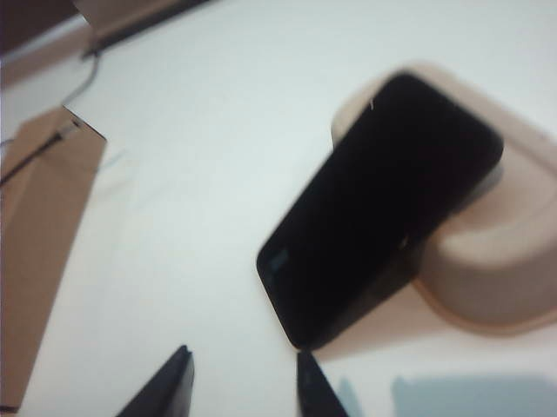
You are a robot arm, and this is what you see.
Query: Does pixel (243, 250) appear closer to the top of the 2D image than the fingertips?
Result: Yes.
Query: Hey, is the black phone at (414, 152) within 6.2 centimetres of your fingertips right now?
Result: No
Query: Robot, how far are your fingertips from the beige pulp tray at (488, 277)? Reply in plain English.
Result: Measured at the fingertips, my distance to the beige pulp tray at (488, 277) is 133 millimetres.
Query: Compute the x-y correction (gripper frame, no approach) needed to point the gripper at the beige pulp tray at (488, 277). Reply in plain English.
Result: To center the beige pulp tray at (488, 277) on the tool axis, the gripper moves 100 millimetres right and 40 millimetres down.
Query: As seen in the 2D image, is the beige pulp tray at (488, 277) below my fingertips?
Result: No.
